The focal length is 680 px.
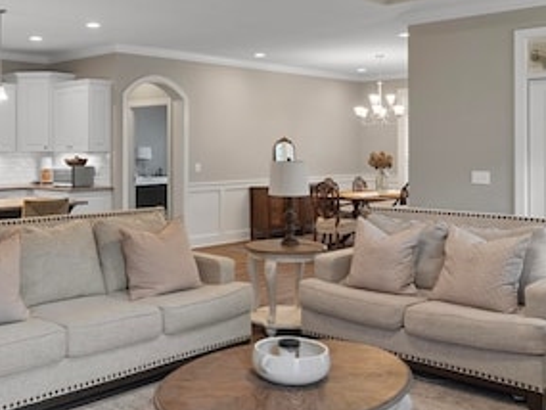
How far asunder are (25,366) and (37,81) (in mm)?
5938

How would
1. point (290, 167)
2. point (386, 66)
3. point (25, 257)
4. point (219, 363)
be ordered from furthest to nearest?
point (386, 66), point (290, 167), point (25, 257), point (219, 363)

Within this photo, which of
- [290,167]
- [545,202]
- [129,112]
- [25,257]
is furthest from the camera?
[129,112]

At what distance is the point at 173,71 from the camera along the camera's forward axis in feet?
28.5

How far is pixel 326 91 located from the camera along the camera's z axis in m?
11.2

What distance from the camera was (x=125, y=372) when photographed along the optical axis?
3.77 meters

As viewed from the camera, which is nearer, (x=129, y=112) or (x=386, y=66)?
(x=129, y=112)

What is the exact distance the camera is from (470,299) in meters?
4.00

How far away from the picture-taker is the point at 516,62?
577 centimetres

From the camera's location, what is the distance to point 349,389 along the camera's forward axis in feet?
8.88

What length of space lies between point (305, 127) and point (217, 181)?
2058 mm

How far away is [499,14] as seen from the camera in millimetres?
5836

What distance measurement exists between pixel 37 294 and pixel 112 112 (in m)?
4.68

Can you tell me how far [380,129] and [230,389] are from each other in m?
9.51

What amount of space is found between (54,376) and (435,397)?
203cm

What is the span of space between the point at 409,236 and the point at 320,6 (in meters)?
2.47

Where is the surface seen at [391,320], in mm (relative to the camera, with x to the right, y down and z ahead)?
(678, 661, 4136)

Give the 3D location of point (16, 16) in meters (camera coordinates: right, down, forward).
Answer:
(-2.48, -1.81, 6.21)

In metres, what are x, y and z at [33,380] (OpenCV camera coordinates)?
(-1.18, 0.85, 3.35)

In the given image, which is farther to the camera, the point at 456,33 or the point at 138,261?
the point at 456,33

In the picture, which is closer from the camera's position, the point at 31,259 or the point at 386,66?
the point at 31,259

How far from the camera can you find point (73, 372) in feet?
11.6

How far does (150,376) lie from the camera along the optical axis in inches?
156
